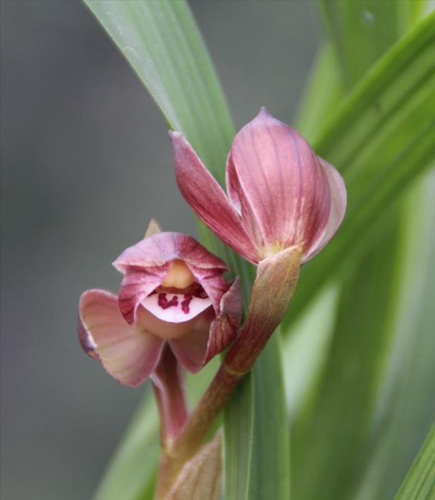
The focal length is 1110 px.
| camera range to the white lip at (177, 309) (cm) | 21.0 |
